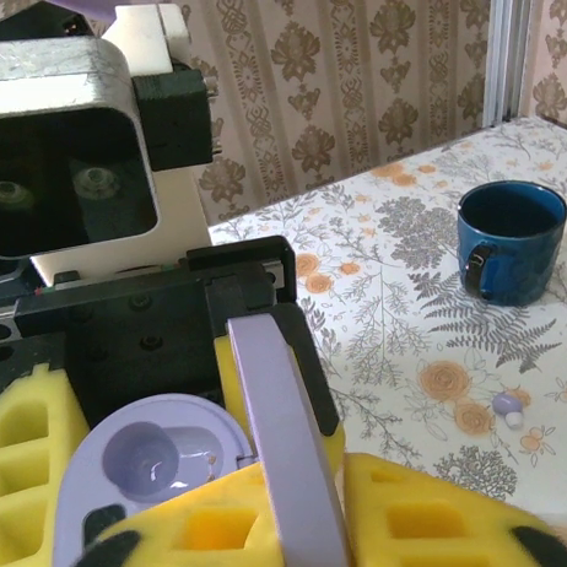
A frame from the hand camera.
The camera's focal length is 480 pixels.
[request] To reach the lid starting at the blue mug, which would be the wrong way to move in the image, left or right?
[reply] Right.
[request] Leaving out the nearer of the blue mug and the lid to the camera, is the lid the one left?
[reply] No.
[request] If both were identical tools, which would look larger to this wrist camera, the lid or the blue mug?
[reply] The lid.
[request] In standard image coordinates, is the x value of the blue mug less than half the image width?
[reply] No.
